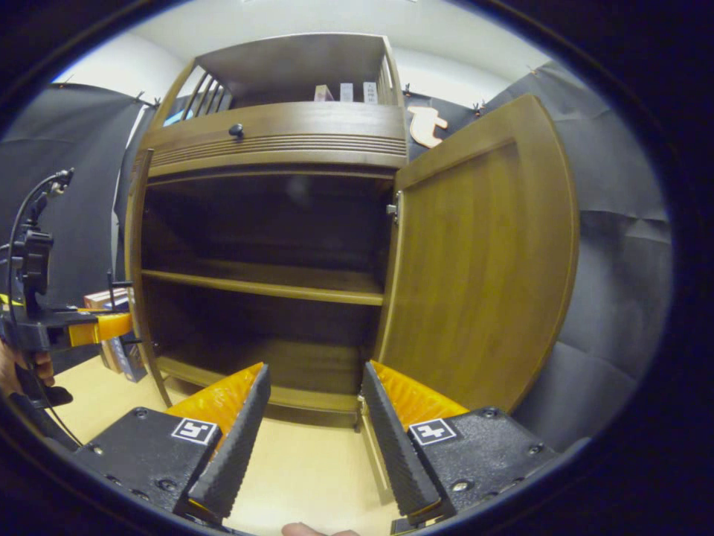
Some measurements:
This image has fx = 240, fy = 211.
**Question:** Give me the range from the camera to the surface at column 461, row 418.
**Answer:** ~7.1 cm.

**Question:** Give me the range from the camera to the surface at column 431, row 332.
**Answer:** ~23.0 cm.

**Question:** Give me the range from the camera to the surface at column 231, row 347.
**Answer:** ~59.0 cm.

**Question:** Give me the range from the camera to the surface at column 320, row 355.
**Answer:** ~65.0 cm.

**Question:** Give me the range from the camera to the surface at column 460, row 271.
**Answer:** ~19.0 cm.

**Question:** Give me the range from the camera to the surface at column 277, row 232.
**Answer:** ~64.3 cm.

